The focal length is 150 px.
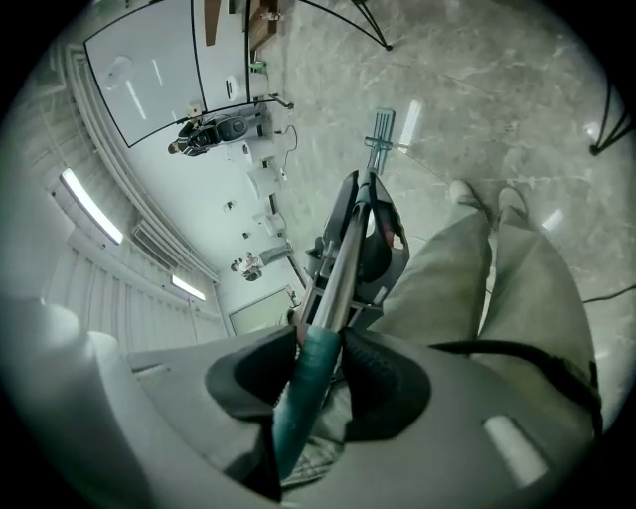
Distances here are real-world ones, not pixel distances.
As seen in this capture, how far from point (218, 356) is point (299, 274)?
193.40 inches

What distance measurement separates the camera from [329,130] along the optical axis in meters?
1.001

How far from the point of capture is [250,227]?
4.169 meters

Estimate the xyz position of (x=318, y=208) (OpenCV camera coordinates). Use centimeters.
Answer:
(-0.7, -55.3, 180.1)

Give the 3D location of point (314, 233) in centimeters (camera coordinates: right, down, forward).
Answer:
(-7.3, -32.0, 237.0)

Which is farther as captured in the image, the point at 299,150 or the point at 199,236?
the point at 199,236

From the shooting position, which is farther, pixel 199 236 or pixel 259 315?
pixel 259 315

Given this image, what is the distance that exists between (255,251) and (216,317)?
8.095 ft

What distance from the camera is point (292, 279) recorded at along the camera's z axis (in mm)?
5051

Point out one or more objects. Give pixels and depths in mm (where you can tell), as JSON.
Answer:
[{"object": "pole", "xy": [344, 268], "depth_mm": 116}, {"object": "teal end grip", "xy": [306, 393]}]

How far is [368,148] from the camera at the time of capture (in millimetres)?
804

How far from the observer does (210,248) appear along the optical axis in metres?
3.879

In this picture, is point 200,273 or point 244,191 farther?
point 200,273

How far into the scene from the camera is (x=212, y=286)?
14.224 ft

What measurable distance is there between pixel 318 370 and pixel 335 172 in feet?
4.488

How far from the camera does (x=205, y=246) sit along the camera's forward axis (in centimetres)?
373.4

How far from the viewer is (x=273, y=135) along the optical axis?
6.590 feet

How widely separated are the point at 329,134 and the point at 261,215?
3.281 meters
